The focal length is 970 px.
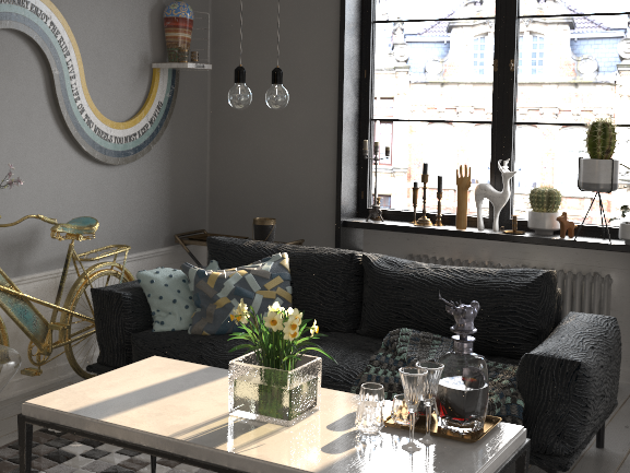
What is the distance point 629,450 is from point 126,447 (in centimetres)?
246

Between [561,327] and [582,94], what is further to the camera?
[582,94]

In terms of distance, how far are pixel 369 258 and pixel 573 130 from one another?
107 ft

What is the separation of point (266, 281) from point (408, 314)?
0.69 m

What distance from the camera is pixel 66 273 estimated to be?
4.81 m

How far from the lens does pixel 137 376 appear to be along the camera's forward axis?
3458 mm

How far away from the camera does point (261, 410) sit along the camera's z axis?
3013 mm

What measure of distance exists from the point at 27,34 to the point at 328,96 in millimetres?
1882

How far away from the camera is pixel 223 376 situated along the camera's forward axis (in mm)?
3500

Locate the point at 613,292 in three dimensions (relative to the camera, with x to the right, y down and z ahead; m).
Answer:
(1.60, 0.29, 5.42)

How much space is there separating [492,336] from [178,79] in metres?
2.60

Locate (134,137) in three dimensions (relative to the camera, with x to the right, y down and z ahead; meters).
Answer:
(-1.03, -0.57, 5.46)

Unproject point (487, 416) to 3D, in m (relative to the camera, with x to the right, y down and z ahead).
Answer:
(0.53, 0.56, 3.12)

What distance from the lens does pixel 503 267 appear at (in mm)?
5617

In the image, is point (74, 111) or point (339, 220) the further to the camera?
point (339, 220)

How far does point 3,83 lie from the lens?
4.58 meters

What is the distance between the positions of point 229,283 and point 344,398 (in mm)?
1375

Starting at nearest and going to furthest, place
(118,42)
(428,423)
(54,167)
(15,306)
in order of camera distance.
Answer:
(428,423)
(15,306)
(54,167)
(118,42)

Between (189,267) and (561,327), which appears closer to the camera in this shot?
(561,327)

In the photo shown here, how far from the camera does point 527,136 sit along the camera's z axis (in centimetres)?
3647

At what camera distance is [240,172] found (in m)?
6.11

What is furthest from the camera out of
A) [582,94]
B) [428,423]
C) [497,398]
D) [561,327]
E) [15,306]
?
[582,94]

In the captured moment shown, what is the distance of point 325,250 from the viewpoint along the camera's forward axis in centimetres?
474
